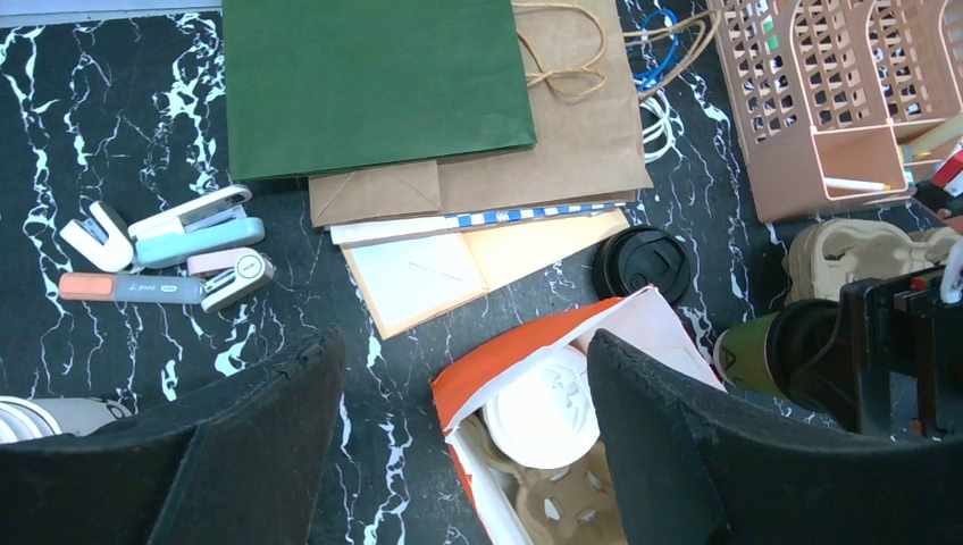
forward gap from the gripper tips along the approach axis to the black lid at (639, 258): 22.2 cm
jaw tips to the white plastic lid at (539, 413) forward along the gripper's pointing direction: 6.1 cm
lateral correction for the white plastic lid at (539, 413): 4.8 cm to the right
